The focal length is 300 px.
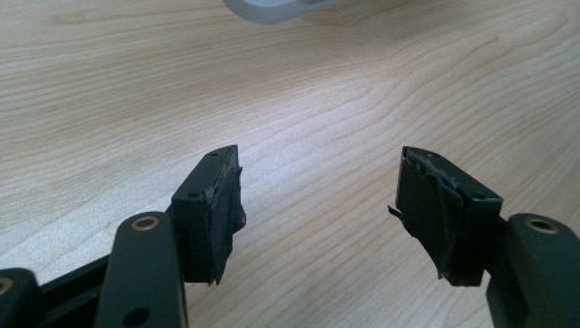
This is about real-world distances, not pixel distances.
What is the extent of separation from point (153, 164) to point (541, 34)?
0.356m

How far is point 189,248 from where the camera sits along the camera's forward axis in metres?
0.073

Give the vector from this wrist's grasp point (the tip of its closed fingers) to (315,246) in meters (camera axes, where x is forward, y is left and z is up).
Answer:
(0.029, -0.002, -0.037)

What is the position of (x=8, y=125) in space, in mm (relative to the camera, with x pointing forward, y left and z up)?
(122, 116, 16)

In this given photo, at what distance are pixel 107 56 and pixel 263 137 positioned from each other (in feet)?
0.282

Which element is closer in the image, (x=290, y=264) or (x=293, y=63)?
(x=290, y=264)

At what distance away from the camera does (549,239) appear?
6.2cm

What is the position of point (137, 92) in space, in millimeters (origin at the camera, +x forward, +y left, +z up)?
(143, 74, 35)

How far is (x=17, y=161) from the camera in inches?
4.64

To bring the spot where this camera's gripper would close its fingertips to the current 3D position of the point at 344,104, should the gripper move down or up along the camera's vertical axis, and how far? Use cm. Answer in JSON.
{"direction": "up", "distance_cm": 3.8}

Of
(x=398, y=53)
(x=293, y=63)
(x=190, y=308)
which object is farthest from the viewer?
(x=398, y=53)

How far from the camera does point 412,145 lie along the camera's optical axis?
182 millimetres

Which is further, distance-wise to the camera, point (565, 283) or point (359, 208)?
point (359, 208)

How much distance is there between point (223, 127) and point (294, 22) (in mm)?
92

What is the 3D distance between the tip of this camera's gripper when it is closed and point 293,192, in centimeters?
3.9

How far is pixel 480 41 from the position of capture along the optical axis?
0.246m

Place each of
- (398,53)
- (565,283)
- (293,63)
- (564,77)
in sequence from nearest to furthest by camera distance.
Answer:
1. (565,283)
2. (293,63)
3. (398,53)
4. (564,77)

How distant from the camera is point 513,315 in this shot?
0.062 meters

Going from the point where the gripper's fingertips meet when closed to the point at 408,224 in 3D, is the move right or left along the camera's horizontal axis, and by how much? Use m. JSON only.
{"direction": "right", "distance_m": 0.029}

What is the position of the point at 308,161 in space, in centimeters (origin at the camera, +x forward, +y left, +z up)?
(15.7, -1.0, 0.1)

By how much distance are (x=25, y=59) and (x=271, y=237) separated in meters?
0.137

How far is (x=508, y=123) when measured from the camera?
21.8 centimetres

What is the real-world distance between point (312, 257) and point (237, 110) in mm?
83

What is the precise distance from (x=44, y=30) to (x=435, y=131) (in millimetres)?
222

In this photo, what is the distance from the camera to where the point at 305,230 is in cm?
14.2

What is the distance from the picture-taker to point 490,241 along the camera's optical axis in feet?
0.238

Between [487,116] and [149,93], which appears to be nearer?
[149,93]
